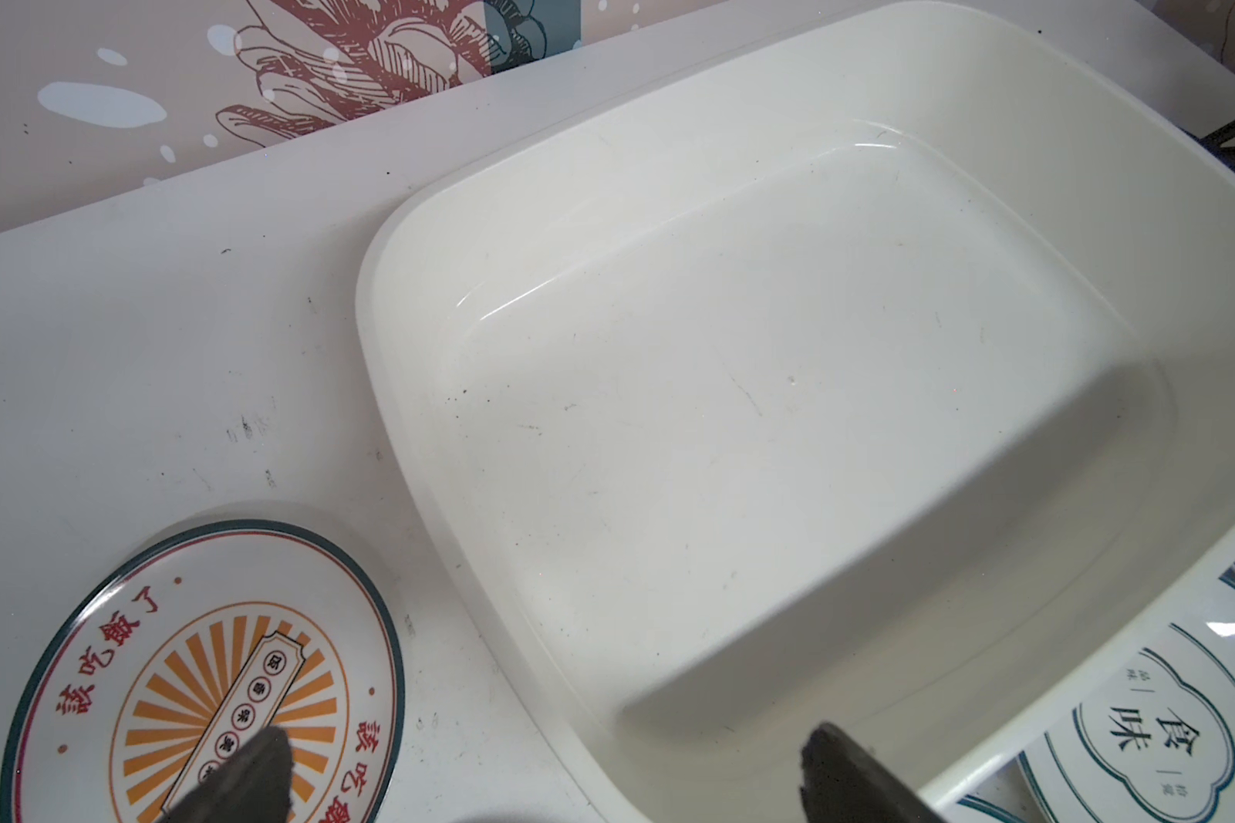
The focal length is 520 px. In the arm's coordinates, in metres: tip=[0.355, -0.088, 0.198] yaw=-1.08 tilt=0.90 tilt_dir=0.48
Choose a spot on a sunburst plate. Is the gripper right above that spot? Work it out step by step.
Sunburst plate: pixel (194, 706)
Spot straight below the gripper: (537, 733)
Gap right in the picture ≈ -0.169 m
Gap up in the picture ≈ 0.011 m
Picture right, in the arm's axes = (cos(yaw), sin(yaw)) = (cos(-1.08), sin(-1.08)) = (0.471, -0.882)
Picture up, in the arm's axes = (-sin(yaw), cos(yaw)) = (0.882, 0.471)
Move = gap right × picture right + gap up × picture up = -0.169 × (0.471, -0.882) + 0.011 × (0.882, 0.471) = (-0.070, 0.154) m
Target = tip + move = (0.355, -0.088) + (-0.070, 0.154) = (0.285, 0.066) m
Length of the move = √((-0.070)² + 0.154²) = 0.169 m
Lined up (within 0.02 m)? 0.169 ≥ 0.02, so no
